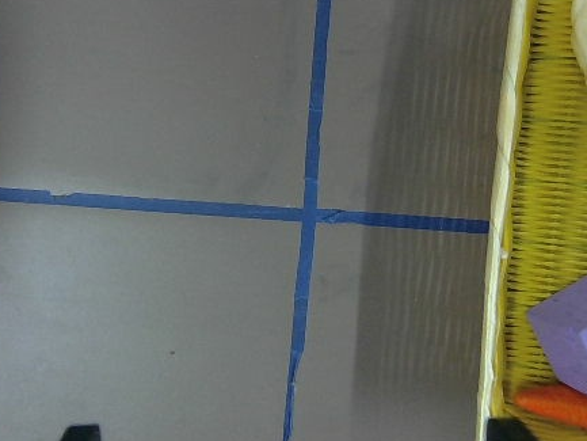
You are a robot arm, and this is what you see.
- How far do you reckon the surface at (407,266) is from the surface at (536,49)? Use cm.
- 17.8 centimeters.
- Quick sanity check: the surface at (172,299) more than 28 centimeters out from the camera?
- Yes.
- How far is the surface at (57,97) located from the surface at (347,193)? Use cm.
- 22.1 centimeters.
